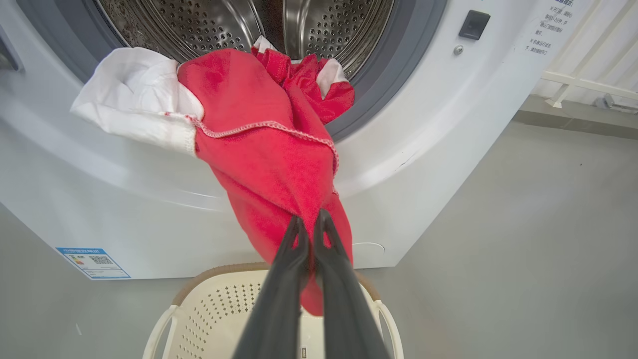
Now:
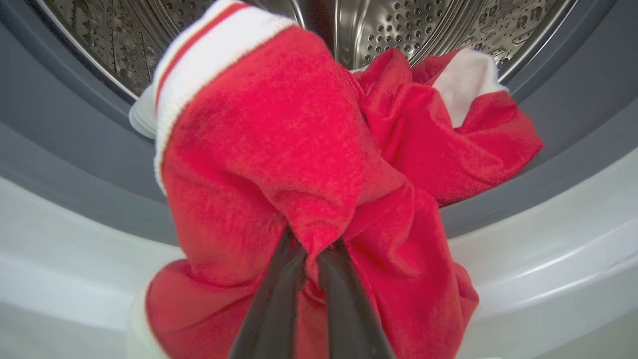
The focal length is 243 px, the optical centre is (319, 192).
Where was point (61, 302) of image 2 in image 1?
[134, 188]
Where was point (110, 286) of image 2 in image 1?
[161, 181]
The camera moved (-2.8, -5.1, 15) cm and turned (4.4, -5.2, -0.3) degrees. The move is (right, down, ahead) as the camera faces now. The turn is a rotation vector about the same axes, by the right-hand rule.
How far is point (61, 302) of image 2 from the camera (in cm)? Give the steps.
In image 1: (134, 188)
Lens distortion: too large to triangulate
Depth by eye: about 13.8 cm
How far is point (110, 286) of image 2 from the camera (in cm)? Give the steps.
In image 1: (161, 181)
Lens distortion: too large to triangulate
Depth by eye: about 14.9 cm
